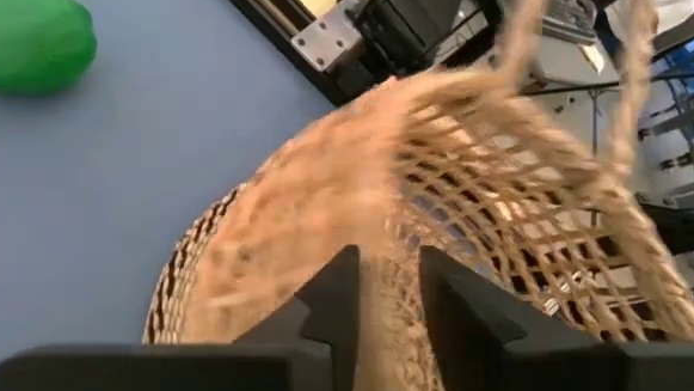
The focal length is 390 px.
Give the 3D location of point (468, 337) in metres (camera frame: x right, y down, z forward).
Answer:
(0.022, 0.026, 0.070)

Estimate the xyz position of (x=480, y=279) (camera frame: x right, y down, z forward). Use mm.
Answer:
(28, 17, 80)

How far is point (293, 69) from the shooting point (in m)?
0.457

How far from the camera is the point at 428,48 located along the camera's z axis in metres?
0.391

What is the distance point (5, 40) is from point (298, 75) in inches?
10.61

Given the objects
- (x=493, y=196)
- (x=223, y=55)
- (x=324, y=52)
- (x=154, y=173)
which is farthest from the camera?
(x=324, y=52)

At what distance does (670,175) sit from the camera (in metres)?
4.266

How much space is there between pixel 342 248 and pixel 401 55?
35.4 cm

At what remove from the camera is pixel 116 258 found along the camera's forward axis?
0.280 m

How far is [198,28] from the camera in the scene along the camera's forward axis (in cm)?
40.2

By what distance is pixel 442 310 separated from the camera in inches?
3.32

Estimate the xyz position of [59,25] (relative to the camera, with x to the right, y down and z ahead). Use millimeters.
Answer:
(-193, -114, 260)

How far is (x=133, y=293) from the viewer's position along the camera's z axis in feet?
0.911

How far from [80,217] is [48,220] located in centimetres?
1.8

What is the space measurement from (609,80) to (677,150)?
15.136ft

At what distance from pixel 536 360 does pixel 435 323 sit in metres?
0.042

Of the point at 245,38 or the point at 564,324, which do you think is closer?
the point at 564,324

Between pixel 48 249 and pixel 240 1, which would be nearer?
pixel 48 249

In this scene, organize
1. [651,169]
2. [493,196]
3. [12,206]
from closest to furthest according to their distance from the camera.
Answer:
1. [493,196]
2. [12,206]
3. [651,169]

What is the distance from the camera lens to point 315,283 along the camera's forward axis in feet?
0.255

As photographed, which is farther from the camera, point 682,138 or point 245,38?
point 682,138

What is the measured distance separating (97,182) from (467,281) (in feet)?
0.990

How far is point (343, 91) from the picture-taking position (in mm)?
464
